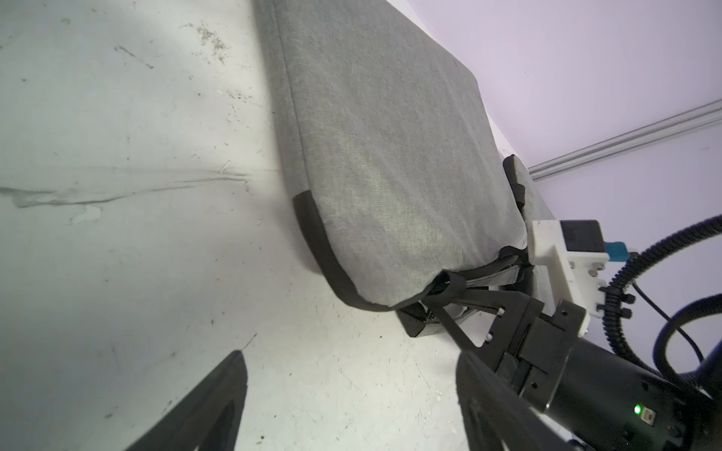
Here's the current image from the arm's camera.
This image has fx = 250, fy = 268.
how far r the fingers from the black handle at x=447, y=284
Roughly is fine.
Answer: Estimated at 137mm.
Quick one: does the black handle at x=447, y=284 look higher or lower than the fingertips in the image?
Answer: The black handle at x=447, y=284 is higher in the image.
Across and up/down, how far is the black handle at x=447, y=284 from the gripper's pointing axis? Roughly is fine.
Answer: It's 75mm to the right and 50mm down.
